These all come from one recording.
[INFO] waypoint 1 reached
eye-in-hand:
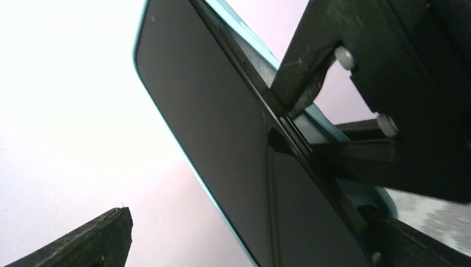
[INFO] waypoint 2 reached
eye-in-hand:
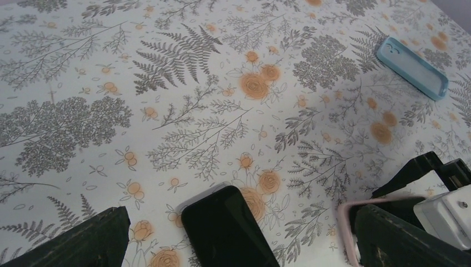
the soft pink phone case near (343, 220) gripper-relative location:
12.8 cm right, 15.0 cm down, 15.2 cm forward
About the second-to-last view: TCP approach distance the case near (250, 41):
3.2 cm
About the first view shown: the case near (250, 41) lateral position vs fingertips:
0.3 cm right
